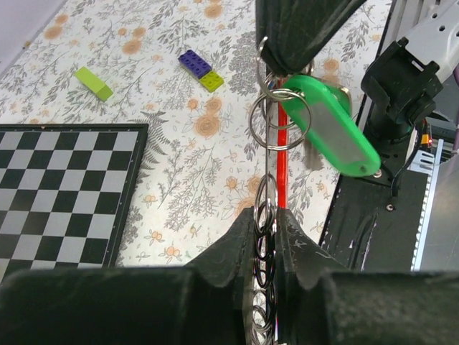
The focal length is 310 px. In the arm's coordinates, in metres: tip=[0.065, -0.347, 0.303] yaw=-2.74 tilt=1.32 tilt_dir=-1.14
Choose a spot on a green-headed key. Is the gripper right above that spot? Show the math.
Green-headed key: pixel (334, 134)
Spot straight below the gripper: (291, 282)
Offset right in the image ≈ 0.029 m
Offset up in the image ≈ 0.016 m
Image right, in the arm's axes = (cos(yaw), sin(yaw)) = (cos(-2.74), sin(-2.74)) = (-0.920, -0.391)
Image up, in the arm's axes = (-sin(yaw), cos(yaw)) = (0.391, -0.920)
Move = offset right · image right + offset up · image up = 0.029 · (-0.920, -0.391) + 0.016 · (0.391, -0.920) = (-0.020, -0.026) m
New position = tip + move = (0.065, -0.347) + (-0.020, -0.026) = (0.045, -0.373) m
Distance to move = √((-0.020)² + (-0.026)²) = 0.033 m
Lined up (within 0.02 m)? 0.033 ≥ 0.02, so no
